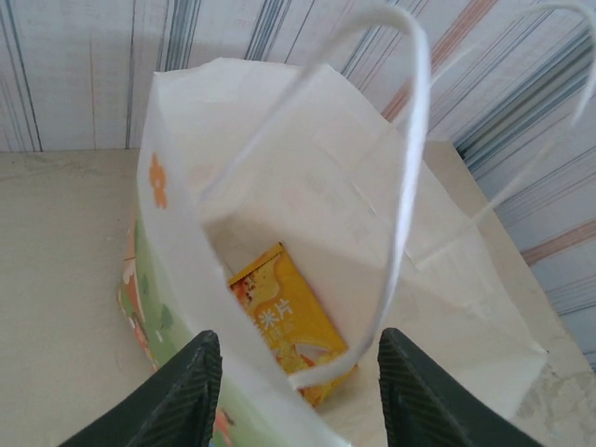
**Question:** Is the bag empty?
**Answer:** No, there's a packet inside it.

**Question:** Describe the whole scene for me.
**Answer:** An open white bag with thin white handles and a colourful printed outside sits on a plain pale surface, with a yellow-orange packet inside it. Two dark gripper fingers reach in from the bottom edge. Behind the bag is a whitish backdrop with grey and brownish stripes.

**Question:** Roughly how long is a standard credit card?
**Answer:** A standard credit card is about 8.6 cm long.

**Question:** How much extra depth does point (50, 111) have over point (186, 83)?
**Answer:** About 180 mm further away.

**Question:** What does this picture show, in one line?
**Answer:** A gripper's dark fingers are in front of an open white bag that has a yellow-orange packet inside.

